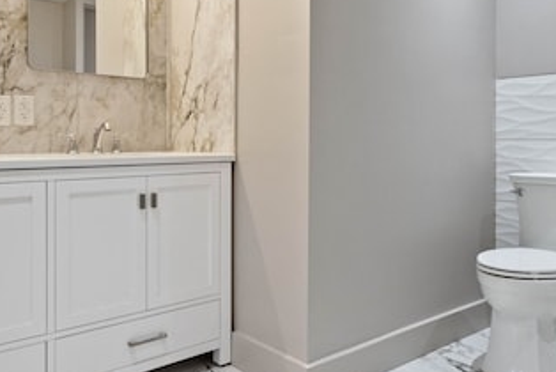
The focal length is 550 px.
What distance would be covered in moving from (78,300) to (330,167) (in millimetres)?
984

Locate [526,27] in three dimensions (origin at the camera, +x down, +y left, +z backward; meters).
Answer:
(-0.79, -1.23, -2.68)

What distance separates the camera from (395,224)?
232cm

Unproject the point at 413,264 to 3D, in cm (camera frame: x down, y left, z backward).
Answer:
(33, -58, -241)

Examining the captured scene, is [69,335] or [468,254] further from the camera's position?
[468,254]

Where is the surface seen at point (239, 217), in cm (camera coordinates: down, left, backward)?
(12, 16, -228)

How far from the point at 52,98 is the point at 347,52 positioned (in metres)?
1.25

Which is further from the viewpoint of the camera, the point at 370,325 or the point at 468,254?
the point at 468,254

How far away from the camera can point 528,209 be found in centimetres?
252

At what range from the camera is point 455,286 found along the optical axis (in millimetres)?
2640

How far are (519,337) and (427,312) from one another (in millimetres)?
414

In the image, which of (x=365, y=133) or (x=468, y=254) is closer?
(x=365, y=133)

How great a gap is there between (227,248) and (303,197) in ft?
1.58

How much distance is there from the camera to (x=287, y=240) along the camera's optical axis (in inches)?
81.3

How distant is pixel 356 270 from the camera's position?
2.17 m

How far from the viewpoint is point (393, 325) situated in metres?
2.34

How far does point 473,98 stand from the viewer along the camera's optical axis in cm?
268

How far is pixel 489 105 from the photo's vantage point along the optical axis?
9.14 ft

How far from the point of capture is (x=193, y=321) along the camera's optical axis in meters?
2.21

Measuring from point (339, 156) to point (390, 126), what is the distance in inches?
13.2

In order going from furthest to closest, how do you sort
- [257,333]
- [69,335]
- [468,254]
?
[468,254]
[257,333]
[69,335]

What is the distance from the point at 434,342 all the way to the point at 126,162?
155 centimetres

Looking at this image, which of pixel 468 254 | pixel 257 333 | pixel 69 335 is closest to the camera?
pixel 69 335
